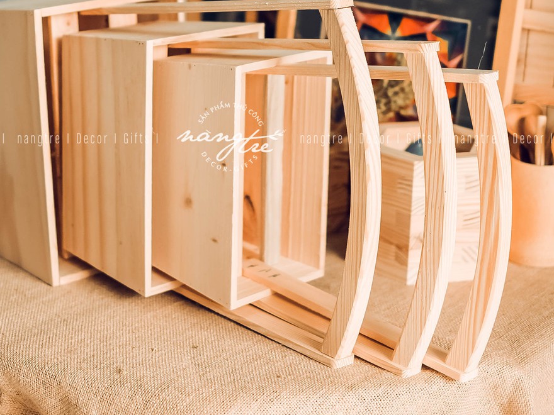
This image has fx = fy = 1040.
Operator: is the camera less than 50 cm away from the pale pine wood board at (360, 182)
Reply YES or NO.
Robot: NO
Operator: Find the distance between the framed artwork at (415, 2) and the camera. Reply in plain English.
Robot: Maybe 108.7 cm.
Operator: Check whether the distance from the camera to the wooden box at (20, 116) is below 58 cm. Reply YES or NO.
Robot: NO
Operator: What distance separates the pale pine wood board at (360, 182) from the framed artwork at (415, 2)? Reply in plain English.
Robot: Somewhere around 34.8 cm.
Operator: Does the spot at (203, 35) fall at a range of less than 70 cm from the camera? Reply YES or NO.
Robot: NO
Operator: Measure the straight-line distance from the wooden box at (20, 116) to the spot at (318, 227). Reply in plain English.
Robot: Around 30.1 cm.
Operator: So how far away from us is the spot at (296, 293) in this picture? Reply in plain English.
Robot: It's roughly 92.0 cm from the lens.
